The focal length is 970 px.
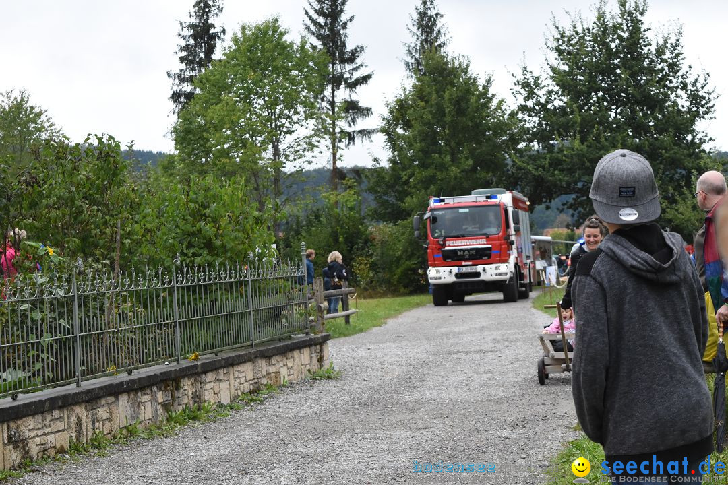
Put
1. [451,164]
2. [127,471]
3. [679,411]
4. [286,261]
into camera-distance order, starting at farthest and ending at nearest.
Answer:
[451,164] > [286,261] > [127,471] > [679,411]

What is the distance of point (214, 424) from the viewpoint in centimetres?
913

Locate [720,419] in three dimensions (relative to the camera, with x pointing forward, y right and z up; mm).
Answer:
(5535, 2045, -1014)

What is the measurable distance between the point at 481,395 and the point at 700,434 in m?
7.24

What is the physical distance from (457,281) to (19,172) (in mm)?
19304

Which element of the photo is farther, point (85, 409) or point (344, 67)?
point (344, 67)

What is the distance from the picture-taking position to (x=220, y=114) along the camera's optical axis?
45.7 m

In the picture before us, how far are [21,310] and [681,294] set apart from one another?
570 centimetres

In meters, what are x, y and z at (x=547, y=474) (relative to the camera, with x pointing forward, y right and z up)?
(6.23, 1.18, -1.50)

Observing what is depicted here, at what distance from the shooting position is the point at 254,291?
37.7 feet

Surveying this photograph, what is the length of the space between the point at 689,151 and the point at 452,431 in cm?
3667

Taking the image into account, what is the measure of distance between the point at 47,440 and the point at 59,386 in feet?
2.01

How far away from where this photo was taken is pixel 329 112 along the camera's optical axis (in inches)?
1955

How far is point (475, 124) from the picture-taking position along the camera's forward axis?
45344mm

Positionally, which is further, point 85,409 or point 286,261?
point 286,261

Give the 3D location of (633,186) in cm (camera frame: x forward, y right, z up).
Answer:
(304, 85, 18)

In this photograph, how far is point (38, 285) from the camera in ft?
25.0

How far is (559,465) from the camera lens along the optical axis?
21.1 ft

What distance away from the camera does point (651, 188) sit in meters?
3.08

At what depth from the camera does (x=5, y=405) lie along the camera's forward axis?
7062mm

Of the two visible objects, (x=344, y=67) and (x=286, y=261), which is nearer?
(x=286, y=261)

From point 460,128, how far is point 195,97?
1380cm

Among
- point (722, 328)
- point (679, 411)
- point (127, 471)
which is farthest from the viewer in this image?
point (127, 471)
